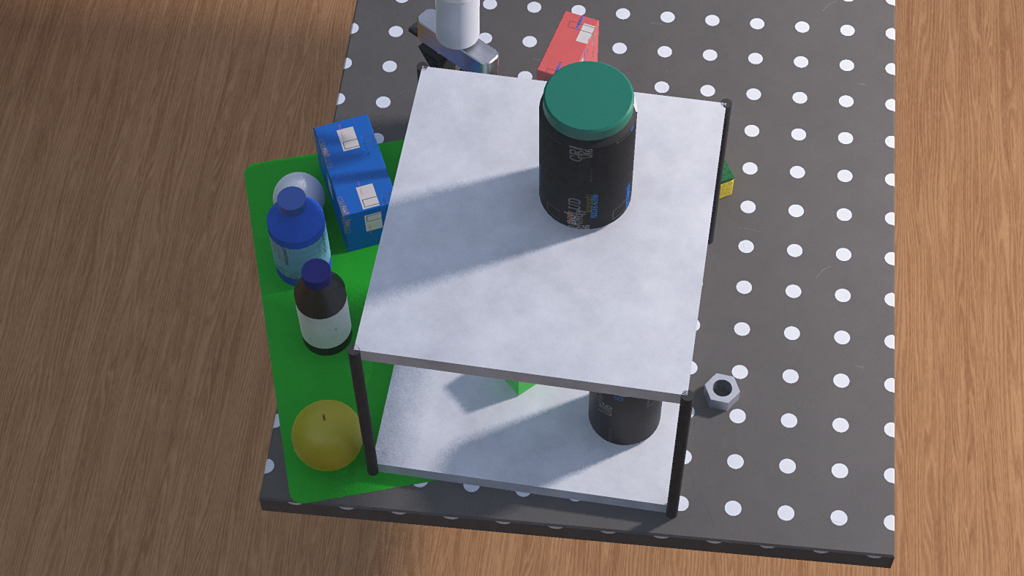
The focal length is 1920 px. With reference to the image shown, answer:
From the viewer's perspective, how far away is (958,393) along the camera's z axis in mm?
2859

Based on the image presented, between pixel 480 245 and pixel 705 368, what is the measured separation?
0.336 m

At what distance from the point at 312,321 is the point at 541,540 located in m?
0.864

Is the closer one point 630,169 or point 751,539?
point 630,169

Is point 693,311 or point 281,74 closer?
point 693,311

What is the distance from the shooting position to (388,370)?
6.646 ft

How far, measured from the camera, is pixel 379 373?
2024 millimetres

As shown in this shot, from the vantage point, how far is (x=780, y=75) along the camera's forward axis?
223.1cm

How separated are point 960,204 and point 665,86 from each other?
38.62 inches

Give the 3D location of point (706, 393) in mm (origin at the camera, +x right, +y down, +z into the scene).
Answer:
(202, 110, 1997)

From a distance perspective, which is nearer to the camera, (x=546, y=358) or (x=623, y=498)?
(x=546, y=358)

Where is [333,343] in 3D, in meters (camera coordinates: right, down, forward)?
(-0.187, 0.059, 2.019)

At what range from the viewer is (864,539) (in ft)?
6.284

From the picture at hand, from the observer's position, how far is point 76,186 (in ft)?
10.111

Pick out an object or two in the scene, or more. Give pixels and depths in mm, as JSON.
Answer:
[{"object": "jar", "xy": [586, 145], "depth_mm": 1709}]

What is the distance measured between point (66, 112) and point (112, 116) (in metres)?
0.076

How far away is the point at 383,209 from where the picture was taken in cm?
205.9

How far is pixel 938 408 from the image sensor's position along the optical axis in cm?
284.7
